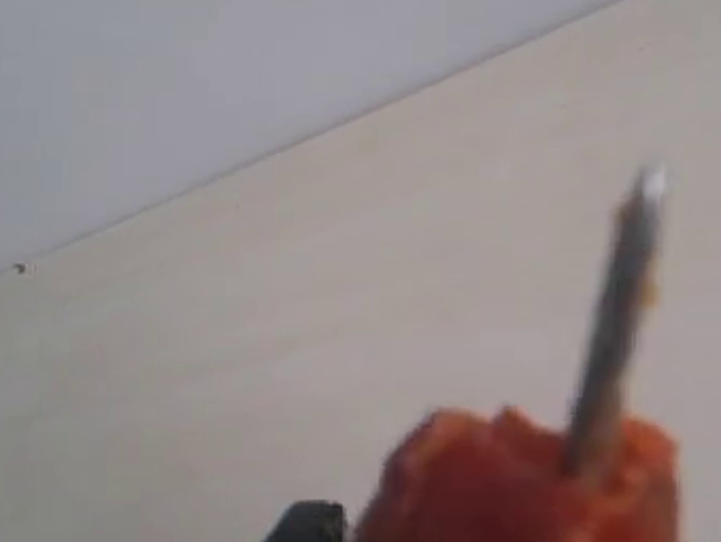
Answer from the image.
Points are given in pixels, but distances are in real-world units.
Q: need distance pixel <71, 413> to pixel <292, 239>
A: 17 cm
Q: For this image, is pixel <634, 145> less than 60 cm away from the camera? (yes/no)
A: Yes
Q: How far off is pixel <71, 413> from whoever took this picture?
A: 56 cm
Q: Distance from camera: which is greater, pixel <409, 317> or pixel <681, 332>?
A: Pixel <409, 317>
